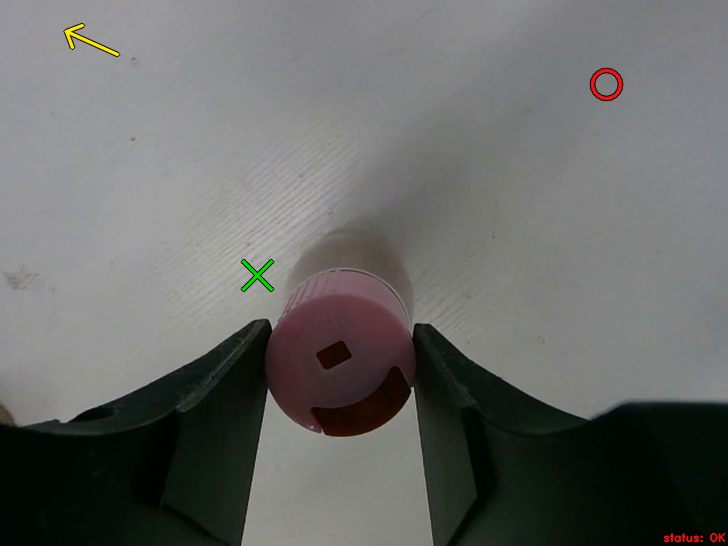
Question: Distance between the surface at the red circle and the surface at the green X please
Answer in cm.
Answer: 21.0 centimetres

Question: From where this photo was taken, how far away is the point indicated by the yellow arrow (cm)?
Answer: 22.3 centimetres

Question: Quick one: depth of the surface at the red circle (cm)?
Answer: 22.6 centimetres

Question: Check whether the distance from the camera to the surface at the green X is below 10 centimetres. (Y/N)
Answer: N

